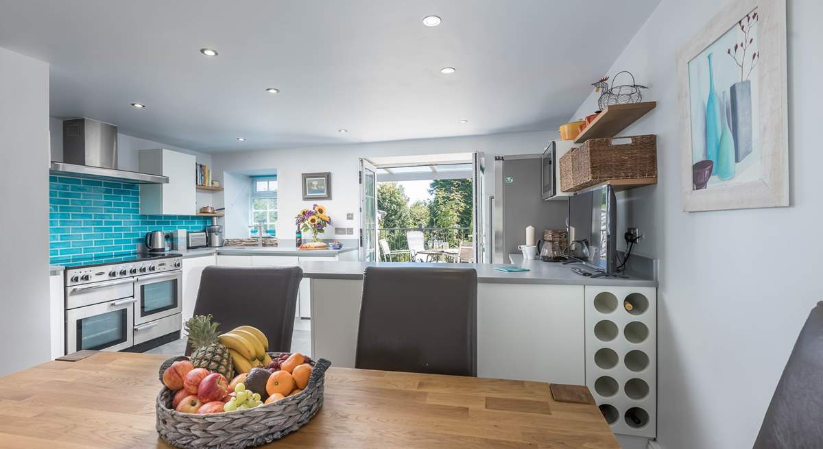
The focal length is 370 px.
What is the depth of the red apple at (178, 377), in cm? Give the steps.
Opposite edges: (186, 360), (170, 389)
Physical size ≈ 7.4 cm
Size in the image = √((186 − 170)² + (389 − 360)²) = 33 px
Distance from the camera = focal length × physical size / size in the image = 370 × 7.4 / 33 = 83.0 cm
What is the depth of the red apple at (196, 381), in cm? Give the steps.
Opposite edges: (203, 368), (188, 392)
Physical size ≈ 6.1 cm
Size in the image = √((203 − 188)² + (392 − 368)²) = 28 px
Distance from the camera = focal length × physical size / size in the image = 370 × 6.1 / 28 = 80.6 cm
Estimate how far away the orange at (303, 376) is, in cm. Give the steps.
Opposite edges: (301, 364), (301, 389)
Physical size ≈ 5.8 cm
Size in the image = 389 − 364 = 25 px
Distance from the camera = focal length × physical size / size in the image = 370 × 5.8 / 25 = 85.8 cm
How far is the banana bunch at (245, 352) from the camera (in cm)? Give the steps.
Opposite edges: (238, 326), (257, 367)
Physical size ≈ 11.4 cm
Size in the image = √((257 − 238)² + (367 − 326)²) = 45 px
Distance from the camera = focal length × physical size / size in the image = 370 × 11.4 / 45 = 93.7 cm
